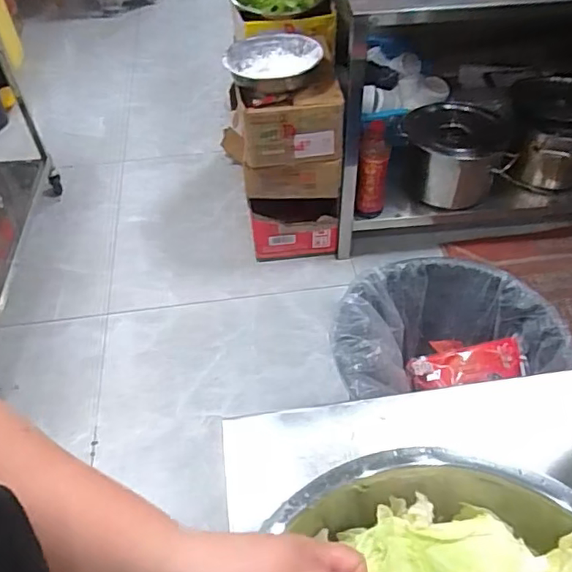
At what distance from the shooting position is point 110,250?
74.22 inches

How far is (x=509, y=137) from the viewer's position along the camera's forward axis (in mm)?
1634

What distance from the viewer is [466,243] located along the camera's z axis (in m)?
1.877

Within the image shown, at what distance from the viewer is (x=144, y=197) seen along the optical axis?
204.7 centimetres

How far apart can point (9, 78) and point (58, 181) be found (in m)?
0.518

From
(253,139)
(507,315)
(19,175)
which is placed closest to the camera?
(507,315)

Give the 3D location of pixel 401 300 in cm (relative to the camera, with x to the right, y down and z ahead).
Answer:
(24.5, 3.2, 116.5)

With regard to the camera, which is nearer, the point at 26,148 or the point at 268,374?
the point at 268,374

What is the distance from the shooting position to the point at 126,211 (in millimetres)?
1998

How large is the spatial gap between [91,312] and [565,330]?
1329 millimetres

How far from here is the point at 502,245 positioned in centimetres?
184.6

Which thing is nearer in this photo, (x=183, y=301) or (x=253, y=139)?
(x=253, y=139)

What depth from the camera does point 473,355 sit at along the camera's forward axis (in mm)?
1168

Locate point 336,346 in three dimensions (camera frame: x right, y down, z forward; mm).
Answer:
(97, 115, 1041)

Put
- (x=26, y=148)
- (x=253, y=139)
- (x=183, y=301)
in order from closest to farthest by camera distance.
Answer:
(x=253, y=139) < (x=183, y=301) < (x=26, y=148)

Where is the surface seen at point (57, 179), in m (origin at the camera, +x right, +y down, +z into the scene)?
(-0.853, -0.397, 2.043)

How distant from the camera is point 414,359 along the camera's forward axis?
1.208m

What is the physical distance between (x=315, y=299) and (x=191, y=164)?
2.712 ft

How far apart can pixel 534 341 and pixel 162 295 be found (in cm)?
110.4

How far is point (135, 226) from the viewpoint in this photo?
1.955 metres

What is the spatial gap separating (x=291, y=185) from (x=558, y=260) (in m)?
0.924

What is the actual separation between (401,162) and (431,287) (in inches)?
29.11

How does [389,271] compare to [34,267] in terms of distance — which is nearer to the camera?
[389,271]
